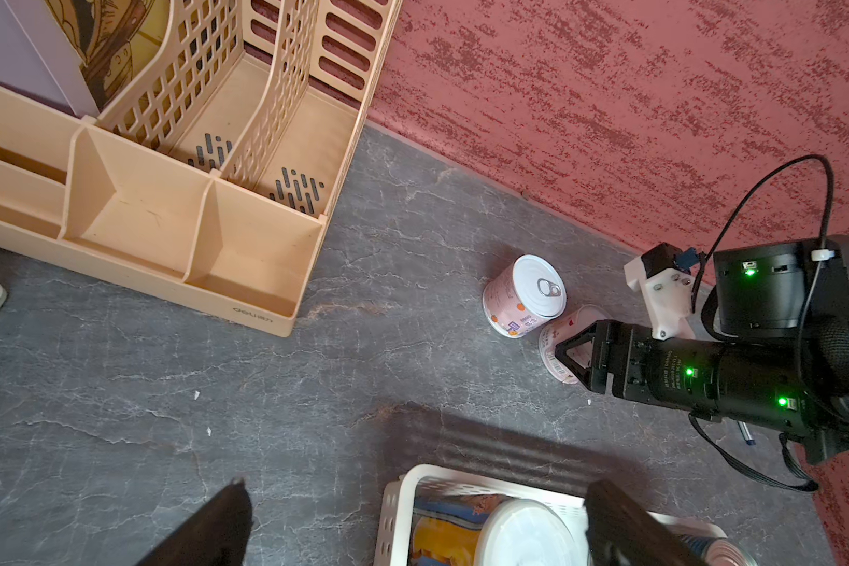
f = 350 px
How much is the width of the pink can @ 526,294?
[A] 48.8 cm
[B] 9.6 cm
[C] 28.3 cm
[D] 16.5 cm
B
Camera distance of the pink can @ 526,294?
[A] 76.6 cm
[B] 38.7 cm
B
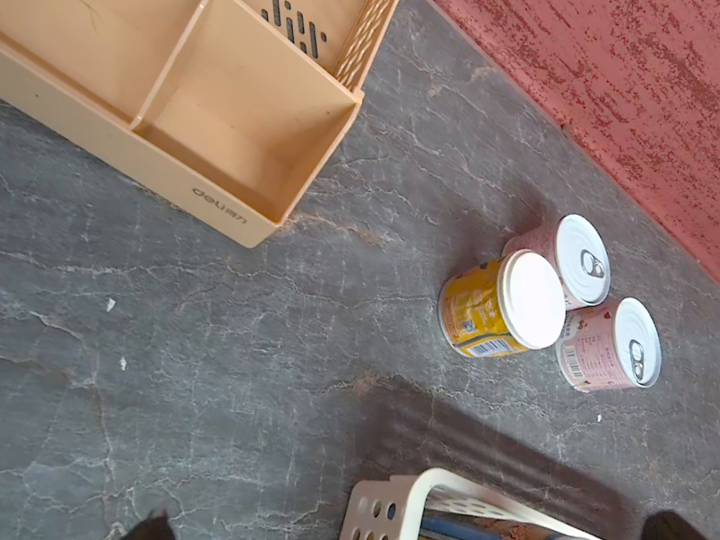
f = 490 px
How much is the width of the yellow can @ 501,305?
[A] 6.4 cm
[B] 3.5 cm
A
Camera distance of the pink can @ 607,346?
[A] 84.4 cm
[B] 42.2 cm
B
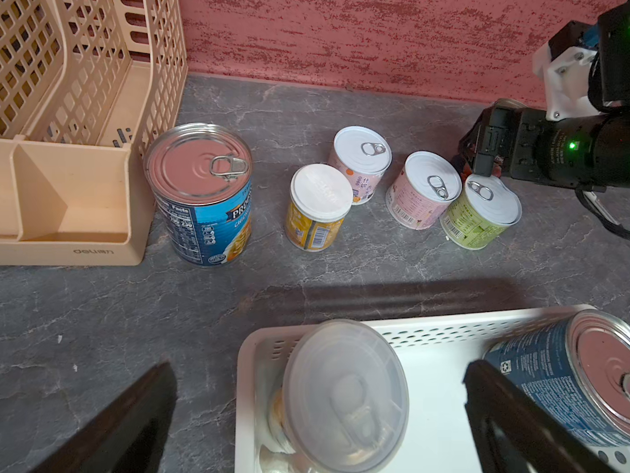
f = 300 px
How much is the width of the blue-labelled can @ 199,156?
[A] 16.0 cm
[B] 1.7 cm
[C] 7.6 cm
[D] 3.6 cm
C
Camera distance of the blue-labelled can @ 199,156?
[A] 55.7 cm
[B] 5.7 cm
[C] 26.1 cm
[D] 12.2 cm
C
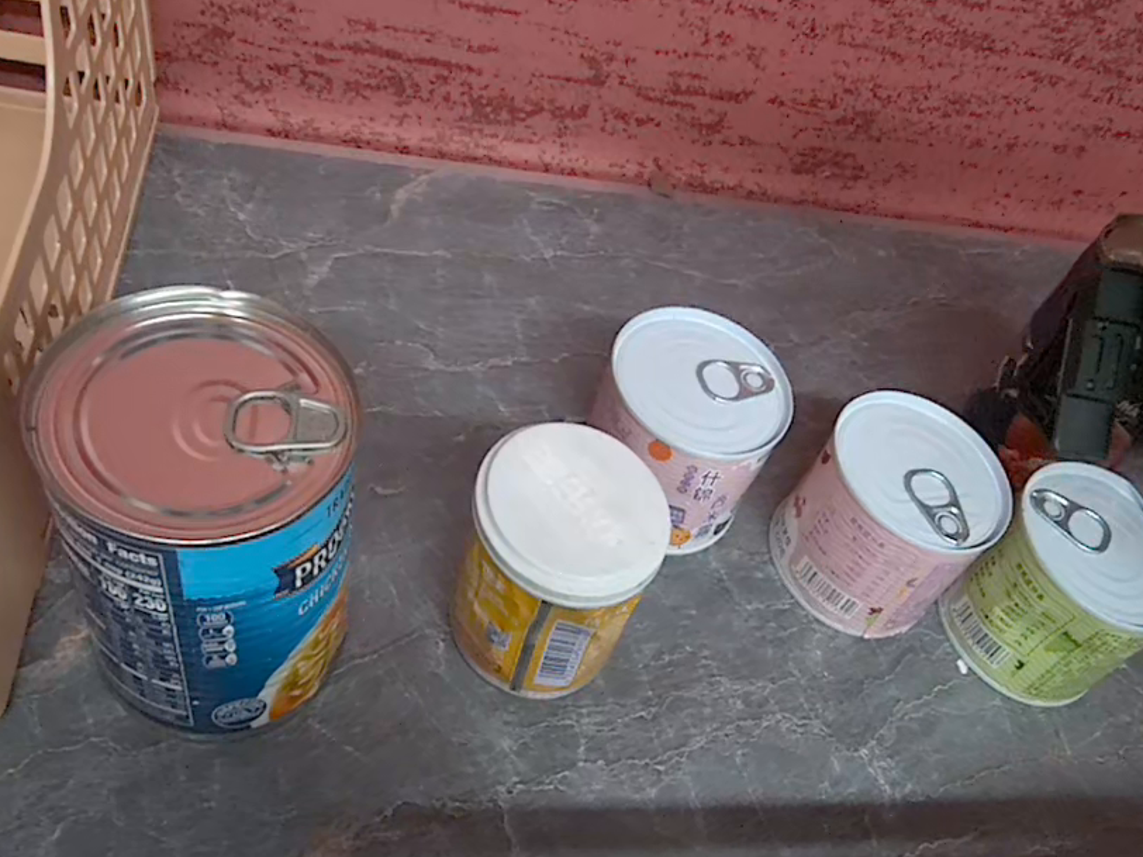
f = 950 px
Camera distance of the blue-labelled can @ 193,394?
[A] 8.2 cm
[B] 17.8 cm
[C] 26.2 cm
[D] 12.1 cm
C
